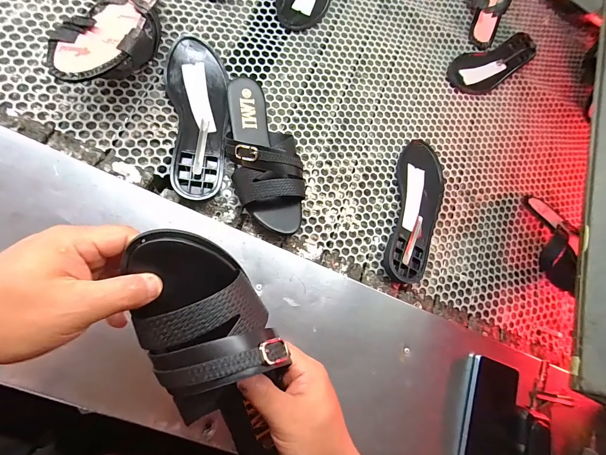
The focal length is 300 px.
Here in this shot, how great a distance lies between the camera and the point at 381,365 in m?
0.406

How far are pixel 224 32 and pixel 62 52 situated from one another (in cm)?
22.9

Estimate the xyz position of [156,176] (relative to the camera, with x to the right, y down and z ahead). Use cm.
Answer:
(-19.7, -6.8, 40.1)

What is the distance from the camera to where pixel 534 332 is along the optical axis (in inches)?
19.90

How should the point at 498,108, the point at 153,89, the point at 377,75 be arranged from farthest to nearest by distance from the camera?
the point at 498,108 > the point at 377,75 > the point at 153,89

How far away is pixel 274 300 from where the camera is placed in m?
0.384

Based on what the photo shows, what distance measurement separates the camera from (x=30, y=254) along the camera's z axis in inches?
7.15

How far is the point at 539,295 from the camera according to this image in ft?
1.695

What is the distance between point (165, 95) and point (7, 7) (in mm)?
224

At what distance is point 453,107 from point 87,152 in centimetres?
60.8

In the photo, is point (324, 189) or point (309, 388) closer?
point (309, 388)

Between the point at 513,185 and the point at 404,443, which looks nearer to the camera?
the point at 404,443

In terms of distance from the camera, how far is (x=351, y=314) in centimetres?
40.8

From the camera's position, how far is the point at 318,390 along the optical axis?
0.876 ft

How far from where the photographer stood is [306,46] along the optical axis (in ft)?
1.654

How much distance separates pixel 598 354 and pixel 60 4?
0.788 m

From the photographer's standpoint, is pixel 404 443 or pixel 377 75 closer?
pixel 404 443

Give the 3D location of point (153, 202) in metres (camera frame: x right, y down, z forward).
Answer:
(-0.193, -0.032, 0.383)

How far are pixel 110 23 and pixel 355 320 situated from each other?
0.490m

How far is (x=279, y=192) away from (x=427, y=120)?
33.7cm

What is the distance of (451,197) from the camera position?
0.520 meters

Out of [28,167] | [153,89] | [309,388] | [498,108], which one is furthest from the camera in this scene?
[498,108]

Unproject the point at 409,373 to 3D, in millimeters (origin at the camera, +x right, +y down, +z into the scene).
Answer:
(148, 204, 413)
